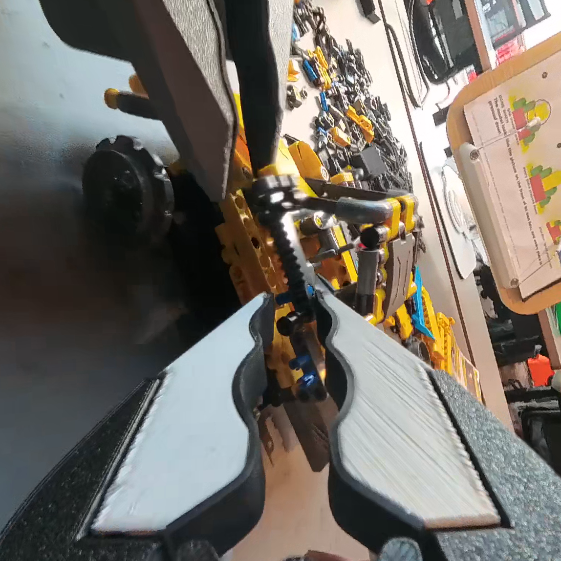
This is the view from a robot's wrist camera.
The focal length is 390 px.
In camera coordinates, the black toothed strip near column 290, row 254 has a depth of 5.5 in.
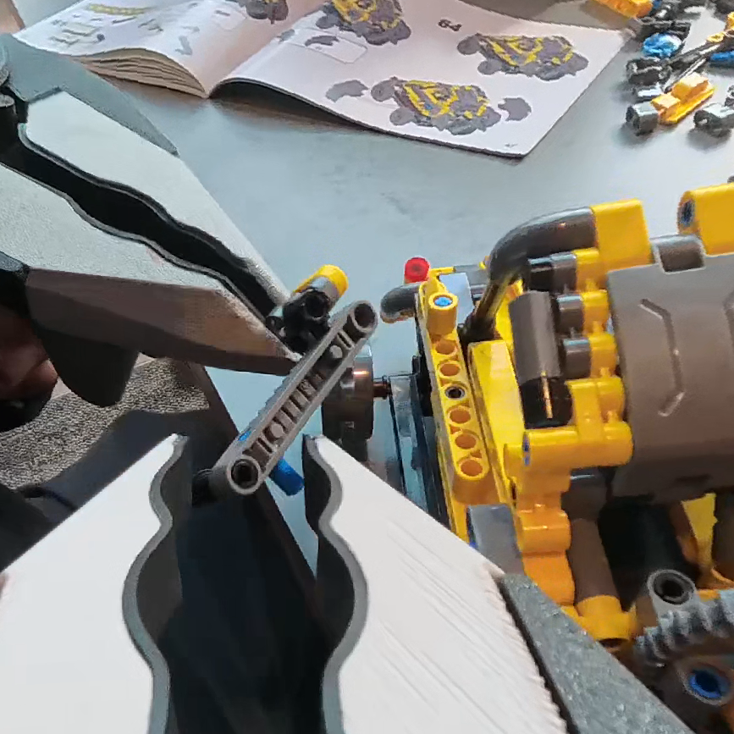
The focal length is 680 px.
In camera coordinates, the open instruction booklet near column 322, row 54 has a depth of 16.0 in.
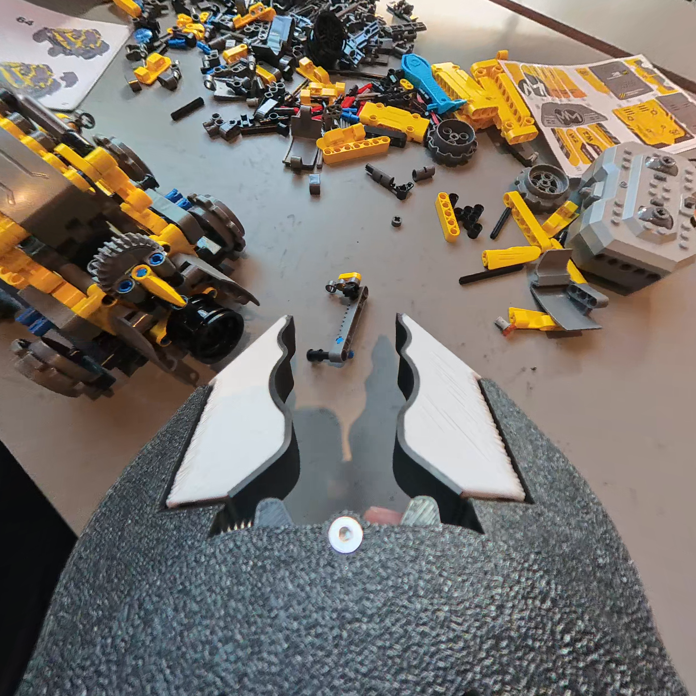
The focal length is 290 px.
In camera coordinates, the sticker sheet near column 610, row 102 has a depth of 10.7 in.
